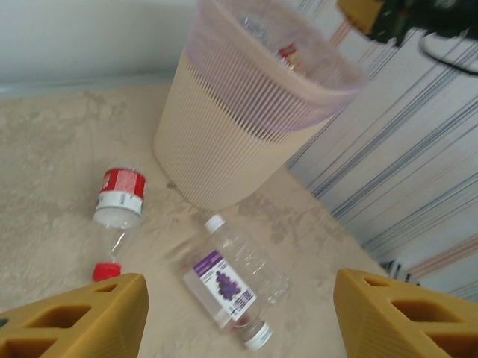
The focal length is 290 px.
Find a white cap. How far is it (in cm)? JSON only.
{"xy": [216, 221], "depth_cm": 47.3}
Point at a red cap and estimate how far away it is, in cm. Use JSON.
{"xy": [105, 270], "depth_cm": 35.1}
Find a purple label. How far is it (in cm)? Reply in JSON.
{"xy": [210, 261], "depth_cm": 42.3}
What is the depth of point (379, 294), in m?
0.072
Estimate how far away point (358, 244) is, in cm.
69.7
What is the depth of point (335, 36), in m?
0.654
